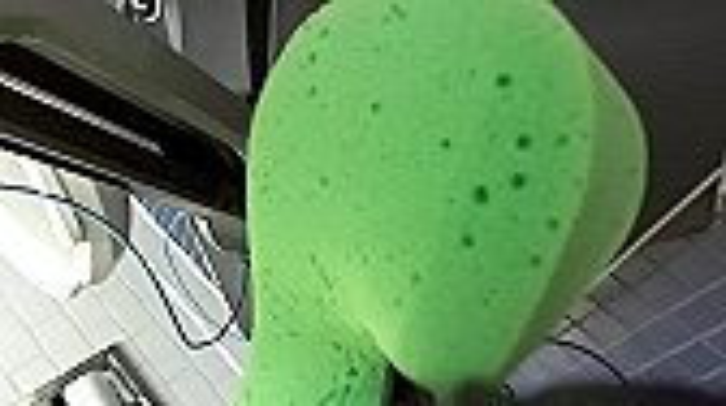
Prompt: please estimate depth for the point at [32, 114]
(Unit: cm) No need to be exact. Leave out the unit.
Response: 17

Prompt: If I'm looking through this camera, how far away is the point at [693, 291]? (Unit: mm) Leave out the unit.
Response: 525

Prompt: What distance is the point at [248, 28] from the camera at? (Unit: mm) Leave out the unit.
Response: 444

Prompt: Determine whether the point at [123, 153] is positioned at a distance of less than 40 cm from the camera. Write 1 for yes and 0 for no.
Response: 1

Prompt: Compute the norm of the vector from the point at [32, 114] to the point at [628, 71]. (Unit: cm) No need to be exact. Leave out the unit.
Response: 36

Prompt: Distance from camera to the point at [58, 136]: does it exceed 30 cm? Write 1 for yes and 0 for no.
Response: 0

